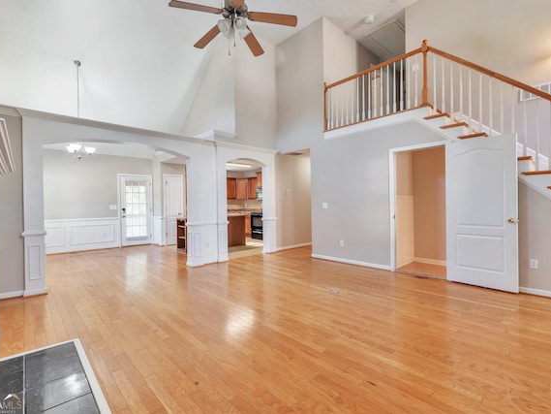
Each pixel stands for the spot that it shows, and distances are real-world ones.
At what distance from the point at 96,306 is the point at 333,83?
5.54m

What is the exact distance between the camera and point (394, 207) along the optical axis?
4.70 metres

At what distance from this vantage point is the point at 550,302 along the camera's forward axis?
3.14 meters

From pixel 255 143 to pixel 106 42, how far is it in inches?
132

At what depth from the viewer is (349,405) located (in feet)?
5.20

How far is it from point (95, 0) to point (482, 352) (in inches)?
268

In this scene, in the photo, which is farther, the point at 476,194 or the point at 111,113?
the point at 111,113

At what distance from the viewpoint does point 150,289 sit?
380cm

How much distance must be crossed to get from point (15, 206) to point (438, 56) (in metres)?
7.00

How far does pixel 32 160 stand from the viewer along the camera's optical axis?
3.59 m

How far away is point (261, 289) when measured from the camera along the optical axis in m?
3.76

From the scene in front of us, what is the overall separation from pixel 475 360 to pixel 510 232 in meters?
2.22

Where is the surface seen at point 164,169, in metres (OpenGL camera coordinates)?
(-3.32, 1.12, -7.88)

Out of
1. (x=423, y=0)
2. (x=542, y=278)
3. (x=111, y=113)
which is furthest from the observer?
(x=111, y=113)

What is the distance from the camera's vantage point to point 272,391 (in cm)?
172

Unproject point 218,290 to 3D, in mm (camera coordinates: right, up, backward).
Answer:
(-807, -1170, -3740)

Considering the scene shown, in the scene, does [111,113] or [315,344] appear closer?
[315,344]

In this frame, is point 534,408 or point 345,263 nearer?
point 534,408

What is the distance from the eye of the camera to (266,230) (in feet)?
21.1

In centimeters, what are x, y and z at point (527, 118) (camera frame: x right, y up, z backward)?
(373, 131, -403)

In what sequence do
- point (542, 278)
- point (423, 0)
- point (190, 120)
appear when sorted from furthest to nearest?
point (190, 120), point (423, 0), point (542, 278)

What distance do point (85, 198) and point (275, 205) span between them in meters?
5.11

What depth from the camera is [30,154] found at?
3581mm
